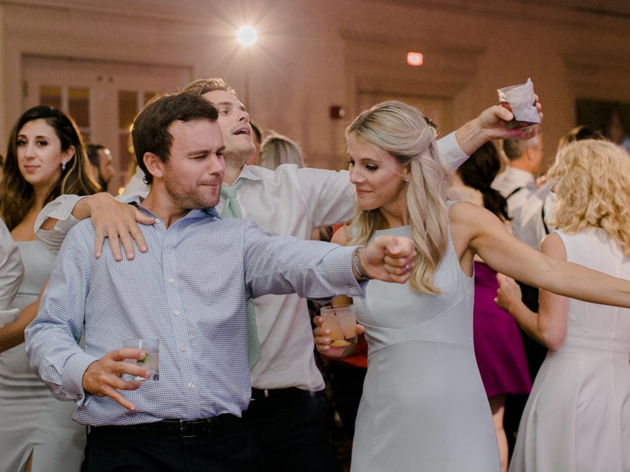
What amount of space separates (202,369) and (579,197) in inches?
56.4

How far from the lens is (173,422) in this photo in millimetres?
1814

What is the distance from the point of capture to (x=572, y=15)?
8.38m

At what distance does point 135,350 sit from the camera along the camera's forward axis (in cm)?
161

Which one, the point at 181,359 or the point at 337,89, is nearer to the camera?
the point at 181,359

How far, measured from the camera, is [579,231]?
2.57 metres

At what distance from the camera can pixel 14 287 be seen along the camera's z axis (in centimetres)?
236

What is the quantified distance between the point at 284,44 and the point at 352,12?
0.77m

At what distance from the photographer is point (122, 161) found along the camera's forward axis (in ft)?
20.7

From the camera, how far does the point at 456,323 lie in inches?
82.4

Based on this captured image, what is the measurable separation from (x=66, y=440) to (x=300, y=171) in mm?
1159

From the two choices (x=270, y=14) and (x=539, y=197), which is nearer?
(x=539, y=197)

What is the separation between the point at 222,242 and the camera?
1962mm

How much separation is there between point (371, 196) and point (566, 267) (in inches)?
21.3

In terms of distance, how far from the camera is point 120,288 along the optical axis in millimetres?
1871

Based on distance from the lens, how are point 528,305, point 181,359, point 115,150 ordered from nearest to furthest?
point 181,359
point 528,305
point 115,150

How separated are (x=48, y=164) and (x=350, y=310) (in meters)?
1.48

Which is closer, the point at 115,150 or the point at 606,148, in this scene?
the point at 606,148

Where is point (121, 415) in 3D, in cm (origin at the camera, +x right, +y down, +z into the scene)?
(-45, 42, 181)

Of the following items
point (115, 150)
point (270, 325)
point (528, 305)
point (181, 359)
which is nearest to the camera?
point (181, 359)

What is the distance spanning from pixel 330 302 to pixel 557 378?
1.01 meters

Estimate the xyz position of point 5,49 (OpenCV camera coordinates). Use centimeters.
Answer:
(-227, -137, 571)

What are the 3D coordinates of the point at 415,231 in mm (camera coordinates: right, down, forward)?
(269, -13, 2084)
